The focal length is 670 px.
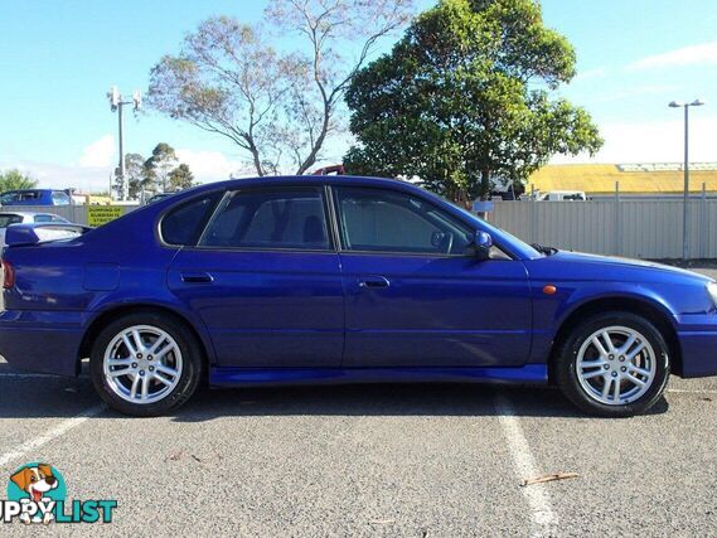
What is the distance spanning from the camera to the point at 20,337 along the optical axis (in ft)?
14.8

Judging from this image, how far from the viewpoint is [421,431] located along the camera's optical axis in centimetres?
421

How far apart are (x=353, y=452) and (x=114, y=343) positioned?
1798mm

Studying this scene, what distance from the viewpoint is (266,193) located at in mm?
4667

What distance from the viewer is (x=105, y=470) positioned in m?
3.62

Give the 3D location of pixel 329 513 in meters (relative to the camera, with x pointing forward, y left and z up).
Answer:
(3.12, 0.13, -1.14)

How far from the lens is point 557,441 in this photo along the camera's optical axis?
4.02m

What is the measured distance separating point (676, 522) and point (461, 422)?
158cm

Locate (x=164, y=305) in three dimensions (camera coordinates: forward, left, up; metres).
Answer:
(4.41, 1.27, -0.24)

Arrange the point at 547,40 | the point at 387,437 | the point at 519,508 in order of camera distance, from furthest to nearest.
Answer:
the point at 547,40 > the point at 387,437 > the point at 519,508

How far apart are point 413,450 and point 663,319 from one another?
76.2 inches

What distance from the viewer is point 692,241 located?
727 inches

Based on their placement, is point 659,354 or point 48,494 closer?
point 48,494

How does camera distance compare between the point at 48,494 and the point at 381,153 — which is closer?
the point at 48,494

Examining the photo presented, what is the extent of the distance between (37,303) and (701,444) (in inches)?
169

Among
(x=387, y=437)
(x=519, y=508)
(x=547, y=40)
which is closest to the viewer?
(x=519, y=508)

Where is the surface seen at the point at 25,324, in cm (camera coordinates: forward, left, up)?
(449, 223, -37)

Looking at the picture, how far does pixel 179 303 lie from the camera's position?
173 inches

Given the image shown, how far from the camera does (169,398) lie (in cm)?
448

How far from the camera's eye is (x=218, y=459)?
12.4ft

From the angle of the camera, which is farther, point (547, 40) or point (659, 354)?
point (547, 40)

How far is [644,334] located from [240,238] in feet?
9.07

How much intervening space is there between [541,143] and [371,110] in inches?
179
